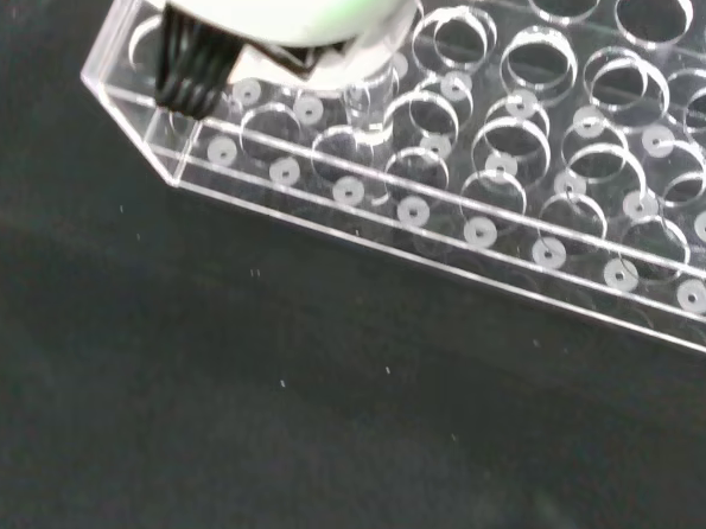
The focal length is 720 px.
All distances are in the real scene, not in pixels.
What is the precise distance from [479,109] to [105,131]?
137 mm

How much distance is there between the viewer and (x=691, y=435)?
23.2cm

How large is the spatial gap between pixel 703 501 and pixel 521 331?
75mm

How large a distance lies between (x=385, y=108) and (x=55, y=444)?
16.1cm

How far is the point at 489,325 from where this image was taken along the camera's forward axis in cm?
24.4

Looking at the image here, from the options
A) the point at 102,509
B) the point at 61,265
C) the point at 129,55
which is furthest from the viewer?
the point at 61,265

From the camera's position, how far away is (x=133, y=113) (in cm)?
21.3

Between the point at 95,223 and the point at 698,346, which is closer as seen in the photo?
the point at 698,346

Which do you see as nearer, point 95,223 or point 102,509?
point 102,509

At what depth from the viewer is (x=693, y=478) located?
0.750ft

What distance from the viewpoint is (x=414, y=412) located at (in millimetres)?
237

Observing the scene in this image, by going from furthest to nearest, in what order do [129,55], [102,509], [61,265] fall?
[61,265] > [102,509] > [129,55]

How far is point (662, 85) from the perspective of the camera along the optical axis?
260 mm

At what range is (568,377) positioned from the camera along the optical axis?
0.782ft

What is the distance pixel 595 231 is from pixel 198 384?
0.143 m

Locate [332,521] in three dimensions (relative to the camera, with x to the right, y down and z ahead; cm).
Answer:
(-0.6, 8.2, 23.0)

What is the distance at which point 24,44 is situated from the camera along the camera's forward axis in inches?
10.98

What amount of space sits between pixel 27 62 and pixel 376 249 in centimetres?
15.1

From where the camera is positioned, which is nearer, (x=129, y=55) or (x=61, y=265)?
(x=129, y=55)

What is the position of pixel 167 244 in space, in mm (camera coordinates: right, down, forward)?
(-65, -7, 256)

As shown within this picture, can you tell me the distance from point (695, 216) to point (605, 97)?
5.2 centimetres

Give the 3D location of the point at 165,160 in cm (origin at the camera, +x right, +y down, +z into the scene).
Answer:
(-6.4, -3.5, 24.7)

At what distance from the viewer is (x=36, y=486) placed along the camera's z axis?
0.777 feet
